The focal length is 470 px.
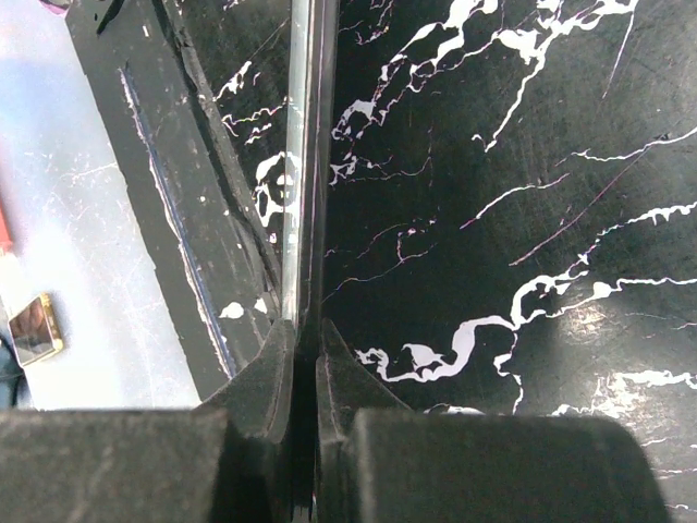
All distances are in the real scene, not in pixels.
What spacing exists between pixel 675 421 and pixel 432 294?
11.5 cm

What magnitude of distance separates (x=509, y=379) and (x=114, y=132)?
15.37 inches

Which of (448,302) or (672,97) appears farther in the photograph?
(448,302)

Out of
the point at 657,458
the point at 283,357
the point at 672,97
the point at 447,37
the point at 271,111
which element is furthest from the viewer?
the point at 271,111

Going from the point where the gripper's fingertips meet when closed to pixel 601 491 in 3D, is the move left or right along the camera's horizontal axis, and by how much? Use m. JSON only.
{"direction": "right", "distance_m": 0.030}

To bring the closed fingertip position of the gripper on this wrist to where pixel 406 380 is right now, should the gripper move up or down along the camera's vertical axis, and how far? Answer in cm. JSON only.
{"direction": "down", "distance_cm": 4.8}

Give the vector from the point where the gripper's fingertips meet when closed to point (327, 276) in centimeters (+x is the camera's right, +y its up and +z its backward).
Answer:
(-0.1, 1.1, -15.6)

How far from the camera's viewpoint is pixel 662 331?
0.652 ft

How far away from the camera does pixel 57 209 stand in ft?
1.72

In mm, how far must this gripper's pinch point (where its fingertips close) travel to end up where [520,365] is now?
133

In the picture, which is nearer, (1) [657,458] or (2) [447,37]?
(1) [657,458]

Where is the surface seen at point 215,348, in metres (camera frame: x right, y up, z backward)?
(-0.110, -0.071, -0.382)

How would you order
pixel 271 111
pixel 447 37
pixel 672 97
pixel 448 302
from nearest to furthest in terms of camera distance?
pixel 672 97
pixel 447 37
pixel 448 302
pixel 271 111

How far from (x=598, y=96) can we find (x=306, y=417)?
176mm

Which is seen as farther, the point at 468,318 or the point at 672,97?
the point at 468,318

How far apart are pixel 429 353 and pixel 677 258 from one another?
4.79 inches

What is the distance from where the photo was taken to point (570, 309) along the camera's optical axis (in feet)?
0.71

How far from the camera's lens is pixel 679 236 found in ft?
0.63

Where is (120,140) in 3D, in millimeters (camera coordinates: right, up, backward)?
(-210, 112, -418)

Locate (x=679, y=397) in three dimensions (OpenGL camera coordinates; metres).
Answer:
(0.133, -0.055, -0.199)

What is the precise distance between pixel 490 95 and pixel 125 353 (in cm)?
43.1

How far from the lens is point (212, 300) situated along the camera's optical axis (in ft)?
1.23

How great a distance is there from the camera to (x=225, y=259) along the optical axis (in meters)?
0.36

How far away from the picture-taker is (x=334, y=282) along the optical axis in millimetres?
295

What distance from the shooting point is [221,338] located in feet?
1.23

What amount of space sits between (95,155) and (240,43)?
0.23m

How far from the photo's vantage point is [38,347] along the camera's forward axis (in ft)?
2.00
